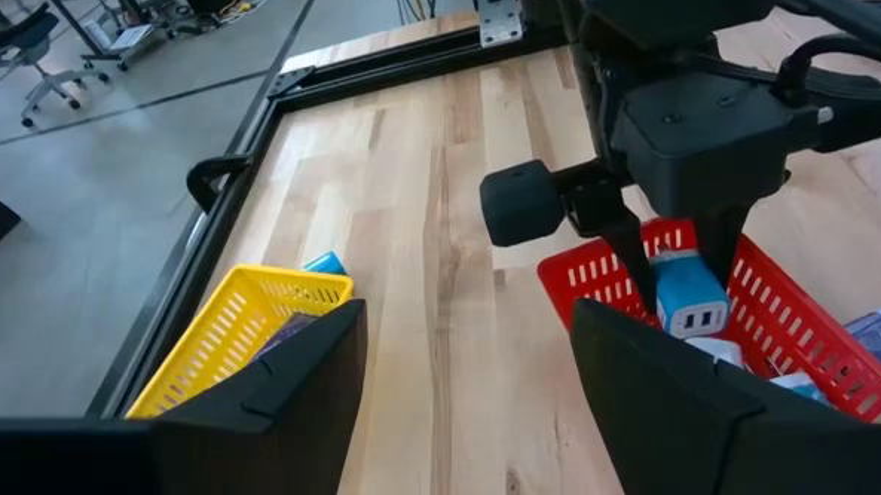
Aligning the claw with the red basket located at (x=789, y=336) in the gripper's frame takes 6.6 inches right and 2.9 inches down.
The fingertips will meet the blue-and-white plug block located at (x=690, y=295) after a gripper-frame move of 4.9 inches right, 2.4 inches down and 5.0 inches forward.
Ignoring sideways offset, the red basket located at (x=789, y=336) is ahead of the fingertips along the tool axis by 4.3 inches.
